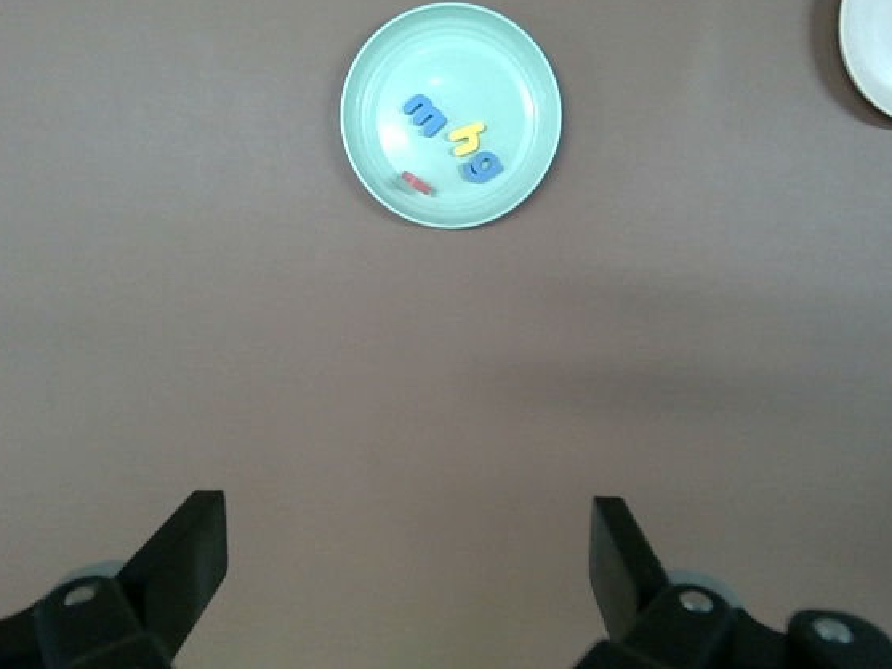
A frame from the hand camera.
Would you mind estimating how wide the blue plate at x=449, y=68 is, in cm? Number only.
19.9

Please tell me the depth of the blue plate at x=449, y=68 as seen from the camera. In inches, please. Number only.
22.6

